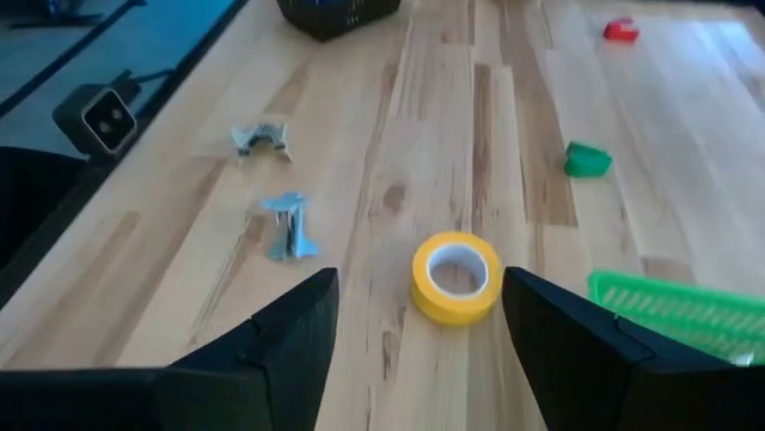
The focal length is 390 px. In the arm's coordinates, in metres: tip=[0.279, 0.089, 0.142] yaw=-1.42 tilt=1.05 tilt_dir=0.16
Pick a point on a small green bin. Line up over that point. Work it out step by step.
Small green bin: at (713, 319)
Spot straight below the gripper: (410, 416)
Offset right in the image ≈ 0.180 m
Offset up in the image ≈ 0.045 m
Image right, in the arm's axes = (cos(yaw), sin(yaw)) = (cos(-1.42), sin(-1.42)) = (0.150, -0.989)
Image up, in the arm's axes = (-sin(yaw), cos(yaw)) = (0.989, 0.150)
Move = offset right × image right + offset up × image up = 0.180 × (0.150, -0.989) + 0.045 × (0.989, 0.150) = (0.072, -0.171) m
New position = tip + move = (0.279, 0.089) + (0.072, -0.171) = (0.351, -0.082) m
Distance to move = √(0.072² + (-0.171)²) = 0.186 m
Lined up before moving (within 0.02 m)? 0.186 ≥ 0.02, so no
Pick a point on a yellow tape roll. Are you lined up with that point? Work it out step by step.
Yellow tape roll: at (458, 249)
Spot straight below the gripper: (410, 416)
Offset right in the image ≈ 0.036 m
Offset up in the image ≈ 0.105 m
Image right, in the arm's axes = (cos(yaw), sin(yaw)) = (cos(-1.42), sin(-1.42)) = (0.150, -0.989)
Image up, in the arm's axes = (-sin(yaw), cos(yaw)) = (0.989, 0.150)
Move = offset right × image right + offset up × image up = 0.036 × (0.150, -0.989) + 0.105 × (0.989, 0.150) = (0.109, -0.020) m
New position = tip + move = (0.279, 0.089) + (0.109, -0.020) = (0.388, 0.069) m
Distance to move = √(0.109² + (-0.020)²) = 0.111 m
Lined up (within 0.02 m)? 0.111 ≥ 0.02, so no
